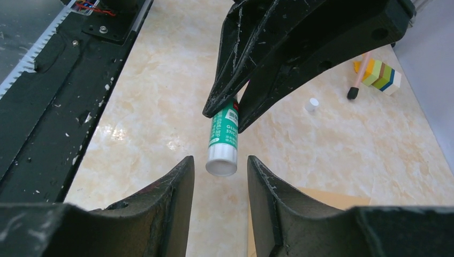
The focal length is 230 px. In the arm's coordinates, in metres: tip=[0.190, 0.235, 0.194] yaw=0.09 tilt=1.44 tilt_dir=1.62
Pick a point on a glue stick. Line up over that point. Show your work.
Glue stick: pixel (221, 163)
Going straight down, the gripper lands at: (221, 161)
Offset right in the image ~ -0.002 m
Offset up in the image ~ -0.005 m
Image right, in the arm's axes = (cos(yaw), sin(yaw)) = (cos(0.09), sin(0.09)) = (0.996, 0.090)
Image up, in the arm's axes = (-sin(yaw), cos(yaw)) = (-0.090, 0.996)
Move = offset right * image right + offset up * image up = -0.002 * (0.996, 0.090) + (-0.005) * (-0.090, 0.996) = (-0.002, -0.005) m
New position = tip + move = (0.190, 0.235) + (-0.002, -0.005) = (0.188, 0.230) m
Length of the move = sqrt((-0.002)**2 + (-0.005)**2) = 0.005 m
Already lined up (within 0.02 m)? 0.005 < 0.02, so yes
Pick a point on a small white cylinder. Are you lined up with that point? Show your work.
Small white cylinder: pixel (312, 104)
Going straight down, the gripper lands at: (221, 161)
Offset right in the image ~ 0.232 m
Offset up in the image ~ 0.224 m
Image right, in the arm's axes = (cos(yaw), sin(yaw)) = (cos(0.09), sin(0.09)) = (0.996, 0.090)
Image up, in the arm's axes = (-sin(yaw), cos(yaw)) = (-0.090, 0.996)
Move = offset right * image right + offset up * image up = 0.232 * (0.996, 0.090) + 0.224 * (-0.090, 0.996) = (0.211, 0.244) m
New position = tip + move = (0.190, 0.235) + (0.211, 0.244) = (0.401, 0.479) m
Length of the move = sqrt(0.211**2 + 0.244**2) = 0.323 m
Lined up (within 0.02 m)? 0.323 >= 0.02, so no
